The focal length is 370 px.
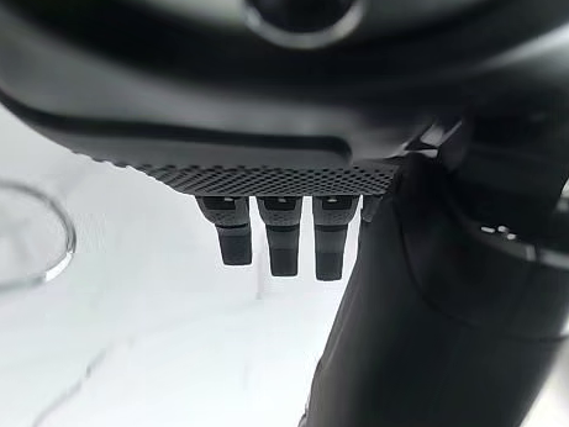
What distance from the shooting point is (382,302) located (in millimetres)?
65

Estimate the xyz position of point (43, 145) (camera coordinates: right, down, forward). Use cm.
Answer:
(-58.9, -16.4, 100.6)

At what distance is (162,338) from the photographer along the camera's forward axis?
2.613ft

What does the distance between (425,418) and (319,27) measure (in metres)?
0.067

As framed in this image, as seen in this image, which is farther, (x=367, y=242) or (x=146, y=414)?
(x=146, y=414)

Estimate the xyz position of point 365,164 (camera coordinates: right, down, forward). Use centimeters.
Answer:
(1.7, -1.0, 8.0)

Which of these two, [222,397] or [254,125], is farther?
[222,397]

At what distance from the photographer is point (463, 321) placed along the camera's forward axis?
0.187 feet

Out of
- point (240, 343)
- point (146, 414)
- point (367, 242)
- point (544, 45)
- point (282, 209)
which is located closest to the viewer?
point (544, 45)

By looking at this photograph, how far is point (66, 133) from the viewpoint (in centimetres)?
7.2

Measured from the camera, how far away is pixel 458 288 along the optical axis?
0.185 feet

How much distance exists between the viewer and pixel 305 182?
91 mm

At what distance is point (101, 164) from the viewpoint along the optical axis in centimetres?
104.9

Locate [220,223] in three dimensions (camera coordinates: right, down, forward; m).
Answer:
(-0.023, 0.004, 0.139)

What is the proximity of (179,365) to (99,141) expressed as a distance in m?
0.798

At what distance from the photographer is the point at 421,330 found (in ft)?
0.198

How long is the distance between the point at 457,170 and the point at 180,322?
2.799ft

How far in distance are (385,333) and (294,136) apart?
1.53 inches

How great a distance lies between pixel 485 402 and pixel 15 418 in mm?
807

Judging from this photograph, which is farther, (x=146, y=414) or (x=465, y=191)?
(x=146, y=414)

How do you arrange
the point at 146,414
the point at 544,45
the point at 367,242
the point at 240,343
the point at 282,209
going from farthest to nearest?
the point at 240,343 → the point at 146,414 → the point at 282,209 → the point at 367,242 → the point at 544,45

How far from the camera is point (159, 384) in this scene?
0.740 meters
